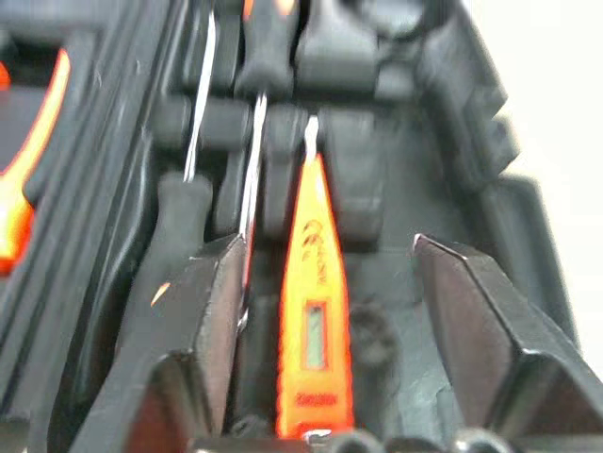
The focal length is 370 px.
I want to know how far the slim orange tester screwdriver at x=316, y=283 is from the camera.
104 millimetres.
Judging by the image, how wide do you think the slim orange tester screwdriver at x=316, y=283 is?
18 millimetres.
